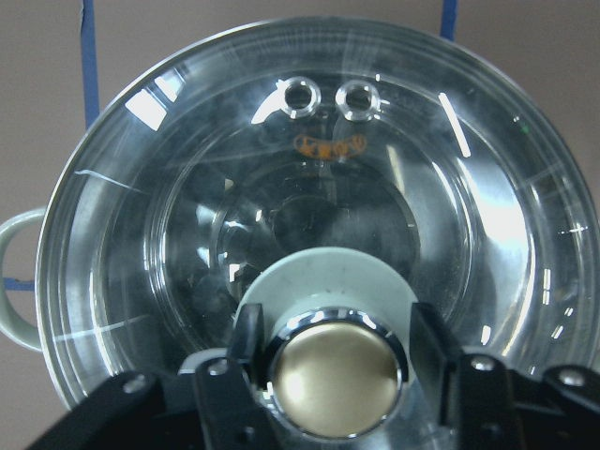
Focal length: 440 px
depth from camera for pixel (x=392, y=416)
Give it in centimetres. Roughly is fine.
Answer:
around 14 centimetres
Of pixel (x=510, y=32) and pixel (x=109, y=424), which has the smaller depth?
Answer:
pixel (x=109, y=424)
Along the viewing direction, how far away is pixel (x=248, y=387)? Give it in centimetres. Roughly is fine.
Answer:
around 10 centimetres
